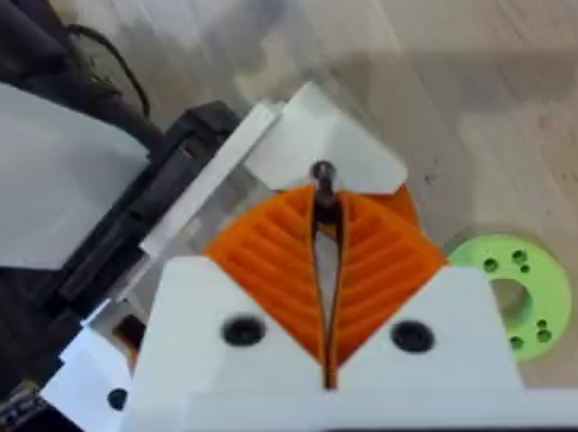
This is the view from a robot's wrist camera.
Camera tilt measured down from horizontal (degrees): 73
